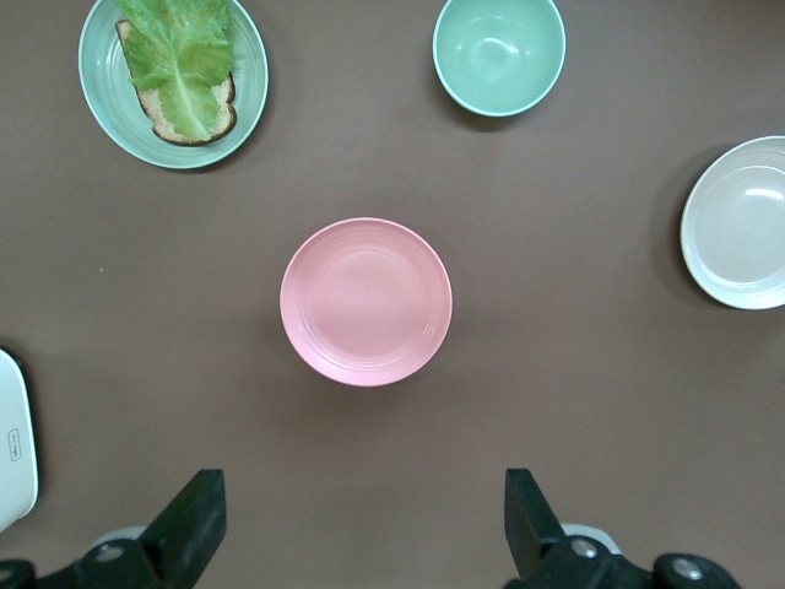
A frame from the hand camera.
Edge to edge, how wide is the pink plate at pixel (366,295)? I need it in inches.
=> Looks like 7.7 in.
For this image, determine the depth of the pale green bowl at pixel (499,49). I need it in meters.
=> I'd say 0.506 m.
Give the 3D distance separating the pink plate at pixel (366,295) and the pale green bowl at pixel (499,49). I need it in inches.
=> About 12.1 in.
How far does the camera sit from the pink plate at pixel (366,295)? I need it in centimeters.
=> That's 57.0 cm.
